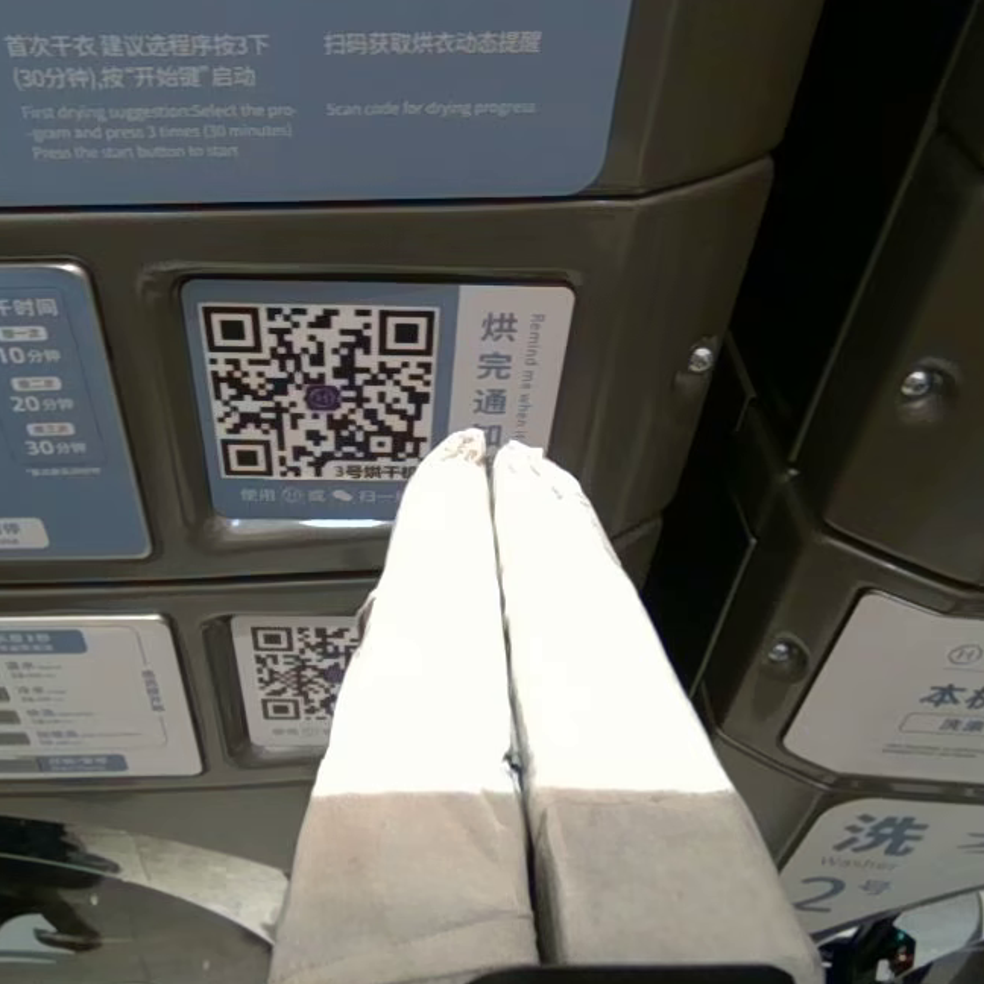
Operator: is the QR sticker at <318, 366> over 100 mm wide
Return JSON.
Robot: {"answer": false}
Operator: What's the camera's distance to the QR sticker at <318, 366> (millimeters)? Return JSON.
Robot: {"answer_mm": 263}
